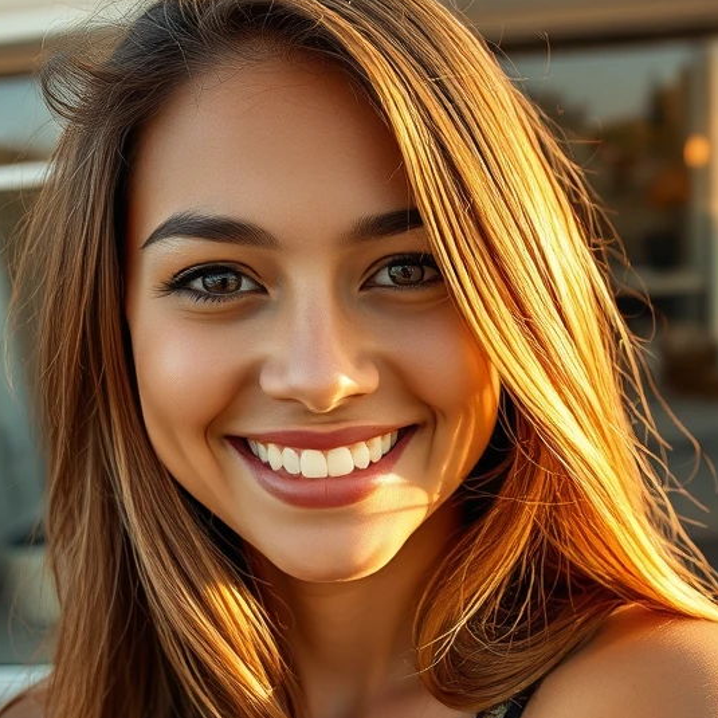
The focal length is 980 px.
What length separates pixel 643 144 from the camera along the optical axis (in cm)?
433

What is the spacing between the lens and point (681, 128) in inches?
168

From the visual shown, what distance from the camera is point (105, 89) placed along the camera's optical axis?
3.67 ft

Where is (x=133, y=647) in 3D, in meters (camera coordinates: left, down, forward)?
(0.28, 0.36, 1.23)

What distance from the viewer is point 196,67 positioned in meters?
1.04

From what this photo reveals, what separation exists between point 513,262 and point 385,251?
0.12 metres

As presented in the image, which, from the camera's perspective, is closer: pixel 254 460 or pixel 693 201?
pixel 254 460

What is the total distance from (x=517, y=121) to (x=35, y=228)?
615 mm

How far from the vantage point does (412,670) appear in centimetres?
119

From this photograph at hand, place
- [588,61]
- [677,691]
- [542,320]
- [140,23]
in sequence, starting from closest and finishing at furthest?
[677,691] < [542,320] < [140,23] < [588,61]

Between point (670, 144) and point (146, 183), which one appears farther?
point (670, 144)

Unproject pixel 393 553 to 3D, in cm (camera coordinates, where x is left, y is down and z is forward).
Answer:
(-4, 21, 104)

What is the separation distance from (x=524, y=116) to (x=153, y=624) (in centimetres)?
75

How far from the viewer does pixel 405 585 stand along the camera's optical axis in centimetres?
121

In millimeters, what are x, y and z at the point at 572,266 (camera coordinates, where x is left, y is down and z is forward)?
(-227, -98, 1040)

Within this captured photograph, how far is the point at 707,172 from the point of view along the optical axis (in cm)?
431

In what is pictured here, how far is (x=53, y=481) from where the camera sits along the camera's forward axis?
1.23 m

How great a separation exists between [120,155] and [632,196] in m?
3.70

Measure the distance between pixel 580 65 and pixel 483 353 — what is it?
3.57 metres

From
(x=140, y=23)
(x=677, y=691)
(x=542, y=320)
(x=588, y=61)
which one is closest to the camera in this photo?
(x=677, y=691)

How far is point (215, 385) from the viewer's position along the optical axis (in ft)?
3.28

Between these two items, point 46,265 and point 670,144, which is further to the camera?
point 670,144

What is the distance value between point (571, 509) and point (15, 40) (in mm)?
2942
